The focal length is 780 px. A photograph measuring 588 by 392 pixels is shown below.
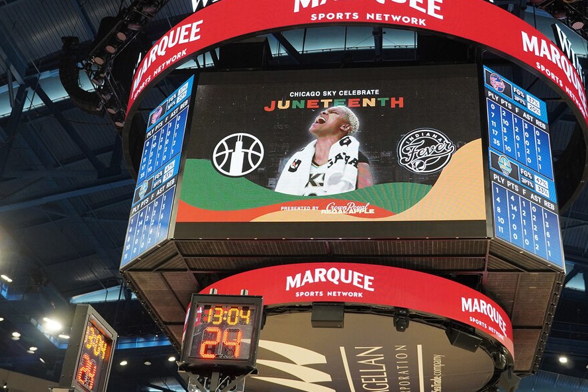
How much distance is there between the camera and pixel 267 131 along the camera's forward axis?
11.2 m

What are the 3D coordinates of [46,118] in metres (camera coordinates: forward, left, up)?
(20.15, 6.36, 2.00)

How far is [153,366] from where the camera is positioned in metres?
28.0

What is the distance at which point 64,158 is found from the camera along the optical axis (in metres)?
21.4

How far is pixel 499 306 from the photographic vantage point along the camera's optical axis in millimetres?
11045

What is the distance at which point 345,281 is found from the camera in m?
10.1

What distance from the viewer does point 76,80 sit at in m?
14.8

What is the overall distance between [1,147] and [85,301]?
9896 millimetres

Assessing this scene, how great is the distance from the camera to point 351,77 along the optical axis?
11593 mm

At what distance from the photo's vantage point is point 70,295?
2775cm

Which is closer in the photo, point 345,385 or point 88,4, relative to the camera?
point 345,385

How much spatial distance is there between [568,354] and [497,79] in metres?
14.6

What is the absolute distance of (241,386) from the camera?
23.4 ft

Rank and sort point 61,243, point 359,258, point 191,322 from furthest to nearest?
point 61,243 > point 359,258 > point 191,322

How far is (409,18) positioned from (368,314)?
4110 mm

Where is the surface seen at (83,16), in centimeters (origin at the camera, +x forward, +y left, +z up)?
(1712, 461, 393)

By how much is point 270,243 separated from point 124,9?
209 inches

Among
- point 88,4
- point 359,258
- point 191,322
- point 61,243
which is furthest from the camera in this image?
point 61,243

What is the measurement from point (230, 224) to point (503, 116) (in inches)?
163

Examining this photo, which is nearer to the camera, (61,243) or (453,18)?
(453,18)

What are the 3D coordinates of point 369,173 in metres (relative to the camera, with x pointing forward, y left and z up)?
(10.51, -1.01, 0.31)

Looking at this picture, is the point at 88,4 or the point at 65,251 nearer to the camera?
the point at 88,4

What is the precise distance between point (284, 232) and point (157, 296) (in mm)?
2790
